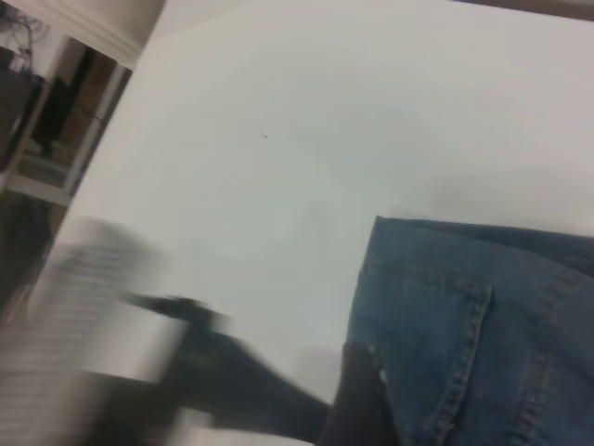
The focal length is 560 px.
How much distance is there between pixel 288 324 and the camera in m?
0.520

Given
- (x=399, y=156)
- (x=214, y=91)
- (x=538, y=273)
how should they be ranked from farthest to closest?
(x=214, y=91) > (x=399, y=156) > (x=538, y=273)

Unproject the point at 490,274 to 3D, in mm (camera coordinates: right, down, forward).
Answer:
(131, 31, 376)

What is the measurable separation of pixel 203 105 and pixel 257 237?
0.231 meters

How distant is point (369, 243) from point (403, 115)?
0.124 m

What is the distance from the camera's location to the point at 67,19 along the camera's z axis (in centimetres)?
88.0

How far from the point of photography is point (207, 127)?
27.89 inches

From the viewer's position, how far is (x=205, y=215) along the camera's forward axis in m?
0.662

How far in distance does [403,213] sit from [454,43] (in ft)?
0.517

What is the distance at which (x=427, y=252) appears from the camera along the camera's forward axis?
0.416 metres

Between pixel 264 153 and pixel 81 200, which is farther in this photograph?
pixel 81 200

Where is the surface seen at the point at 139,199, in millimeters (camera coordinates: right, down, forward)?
(-209, -39, 778)

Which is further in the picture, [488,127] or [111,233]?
[111,233]

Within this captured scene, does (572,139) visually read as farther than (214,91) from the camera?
No

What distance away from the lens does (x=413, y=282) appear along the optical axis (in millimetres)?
409

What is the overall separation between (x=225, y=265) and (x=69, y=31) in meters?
0.544

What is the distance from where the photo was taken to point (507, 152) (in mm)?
429

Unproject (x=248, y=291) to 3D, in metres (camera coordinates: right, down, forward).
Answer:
(-0.044, 0.065, 0.573)

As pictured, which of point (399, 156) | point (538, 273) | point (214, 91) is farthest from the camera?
point (214, 91)

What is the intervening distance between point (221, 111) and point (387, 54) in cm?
24.0

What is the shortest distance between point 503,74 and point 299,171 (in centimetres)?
21.0

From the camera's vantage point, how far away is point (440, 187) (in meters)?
0.453

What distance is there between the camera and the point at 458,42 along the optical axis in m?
0.490
